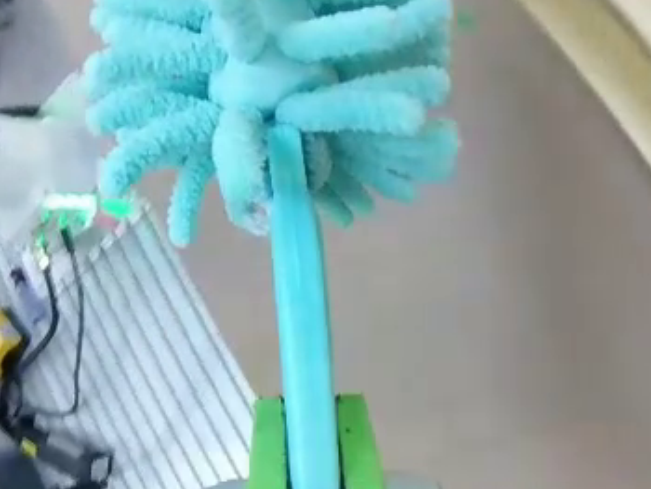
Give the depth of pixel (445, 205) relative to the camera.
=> around 0.524 meters
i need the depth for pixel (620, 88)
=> around 0.317 meters
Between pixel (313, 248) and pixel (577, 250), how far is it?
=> around 0.404 meters
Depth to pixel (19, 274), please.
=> around 0.912 meters
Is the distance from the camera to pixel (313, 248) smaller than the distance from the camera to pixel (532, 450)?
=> yes
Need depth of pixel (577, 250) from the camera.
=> around 0.479 meters
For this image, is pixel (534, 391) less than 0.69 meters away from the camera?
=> yes
